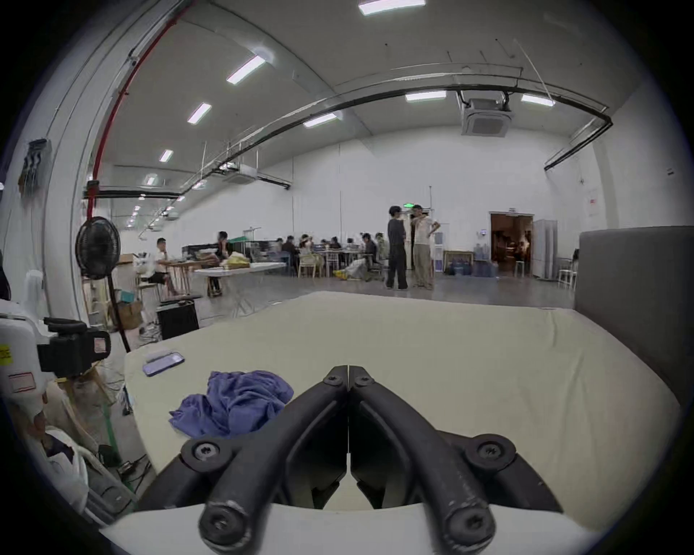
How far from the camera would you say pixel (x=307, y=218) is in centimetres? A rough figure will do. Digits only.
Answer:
861
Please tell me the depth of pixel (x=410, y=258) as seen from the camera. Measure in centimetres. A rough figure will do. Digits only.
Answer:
704
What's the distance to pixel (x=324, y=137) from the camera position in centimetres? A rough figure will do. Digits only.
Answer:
694
